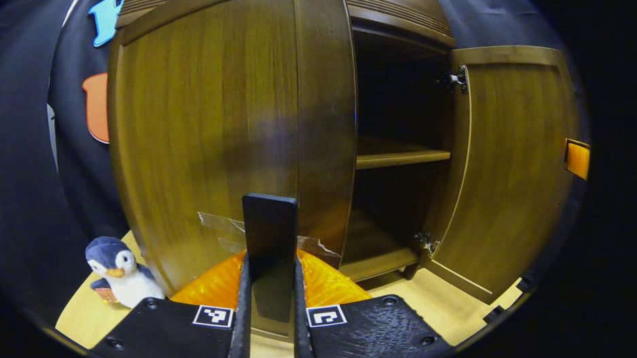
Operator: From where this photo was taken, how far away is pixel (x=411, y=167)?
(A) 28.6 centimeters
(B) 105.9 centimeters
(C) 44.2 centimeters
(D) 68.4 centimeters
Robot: (C)
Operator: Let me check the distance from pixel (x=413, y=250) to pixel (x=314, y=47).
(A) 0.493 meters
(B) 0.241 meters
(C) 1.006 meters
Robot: (A)
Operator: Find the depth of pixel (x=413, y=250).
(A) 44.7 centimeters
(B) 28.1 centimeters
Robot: (A)
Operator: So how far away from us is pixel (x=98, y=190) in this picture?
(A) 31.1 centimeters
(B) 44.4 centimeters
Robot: (B)
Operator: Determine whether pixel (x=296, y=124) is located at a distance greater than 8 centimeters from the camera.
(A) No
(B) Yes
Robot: (B)
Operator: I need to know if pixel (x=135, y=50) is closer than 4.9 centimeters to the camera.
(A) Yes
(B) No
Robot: (B)
